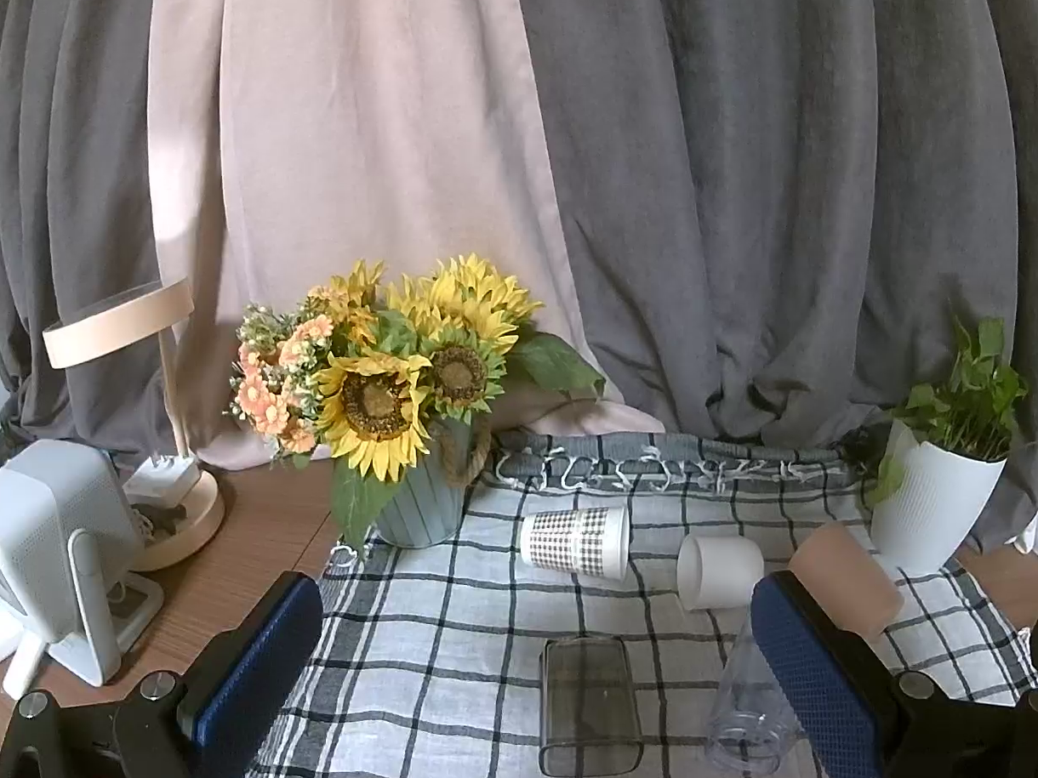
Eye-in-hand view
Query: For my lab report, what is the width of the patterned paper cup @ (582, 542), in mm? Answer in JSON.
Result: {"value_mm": 60}
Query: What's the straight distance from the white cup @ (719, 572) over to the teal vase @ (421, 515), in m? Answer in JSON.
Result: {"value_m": 0.292}
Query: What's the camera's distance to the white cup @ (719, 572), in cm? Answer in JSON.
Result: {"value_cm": 43.2}
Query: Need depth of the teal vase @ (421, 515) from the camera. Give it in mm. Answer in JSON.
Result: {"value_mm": 516}
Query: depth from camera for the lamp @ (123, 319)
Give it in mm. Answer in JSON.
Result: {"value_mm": 379}
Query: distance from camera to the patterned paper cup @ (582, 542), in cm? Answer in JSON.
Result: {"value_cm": 47.9}
